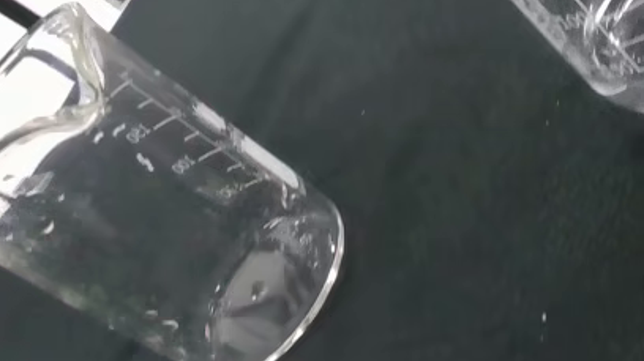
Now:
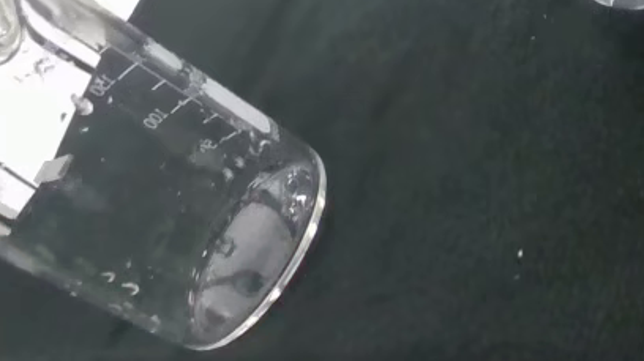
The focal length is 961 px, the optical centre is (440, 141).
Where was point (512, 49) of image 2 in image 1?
[527, 129]
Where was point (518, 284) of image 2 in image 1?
[544, 345]
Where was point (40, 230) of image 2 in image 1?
[101, 271]
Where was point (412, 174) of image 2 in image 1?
[433, 233]
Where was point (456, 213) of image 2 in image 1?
[480, 275]
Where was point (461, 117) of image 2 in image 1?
[480, 186]
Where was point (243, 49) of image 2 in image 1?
[241, 88]
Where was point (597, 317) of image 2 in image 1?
out of view
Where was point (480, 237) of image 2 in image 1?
[505, 299]
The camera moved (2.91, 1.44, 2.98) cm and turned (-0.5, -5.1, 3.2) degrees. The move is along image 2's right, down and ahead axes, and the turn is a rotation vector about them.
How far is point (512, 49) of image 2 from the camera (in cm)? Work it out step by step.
Same point in image 1: (527, 129)
Lens distortion: small
Corrected for the turn = (527, 129) rotated by (0.5, 5.1, -3.2) degrees = (613, 113)
Shift in x = 613 - 512 = 101 px
Pixels from centre = 613 - 440 = 173 px
Depth = (focal length * move right - pixels from centre * move ahead) / shift = (961 * 2.91 - 173 * 2.98) / 101 = (2796.51 - 515.54) / 101 = 2280.97 / 101 = 22.6 cm
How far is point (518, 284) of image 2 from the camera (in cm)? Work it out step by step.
Same point in image 1: (544, 345)
Lens distortion: small
Corrected for the turn = (544, 345) rotated by (0.5, 5.1, -3.2) degrees = (643, 330)
Shift in x = 643 - 518 = 125 px
Pixels from centre = 643 - 440 = 203 px
Depth = (focal length * move right - pixels from centre * move ahead) / shift = (961 * 2.91 - 203 * 2.98) / 125 = (2796.51 - 604.94) / 125 = 2191.57 / 125 = 17.5 cm
